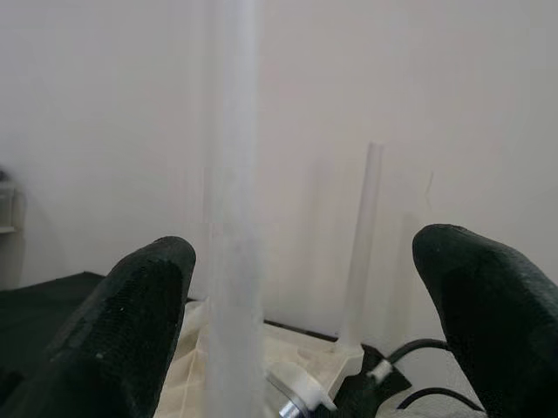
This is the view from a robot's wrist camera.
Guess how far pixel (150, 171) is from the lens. ~88.1 cm
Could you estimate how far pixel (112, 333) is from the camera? ~6.1 cm
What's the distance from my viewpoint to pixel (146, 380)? ~6.7 cm
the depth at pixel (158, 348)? ~7.2 cm
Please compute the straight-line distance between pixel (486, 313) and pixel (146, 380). ~6.8 cm
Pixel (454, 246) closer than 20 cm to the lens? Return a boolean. true
